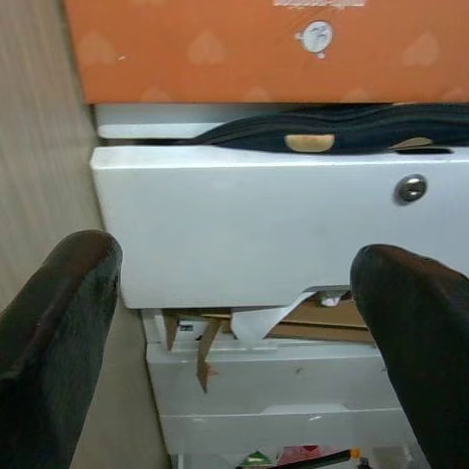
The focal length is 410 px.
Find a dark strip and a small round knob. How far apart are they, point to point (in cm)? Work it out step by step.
Dark strip: pixel (362, 127), depth ≈ 25.7 cm
Small round knob: pixel (412, 187), depth ≈ 28.0 cm
Gap in the image plane ≈ 5.6 cm
Depth gap = 28.0 - 25.7 = 2.3 cm
Straight-line distance = √(gap in the image plane² + depth gap²) = √(5.6² + 2.3²) = 6.1 cm
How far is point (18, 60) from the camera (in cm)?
17.8
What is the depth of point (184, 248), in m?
0.317
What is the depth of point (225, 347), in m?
0.457
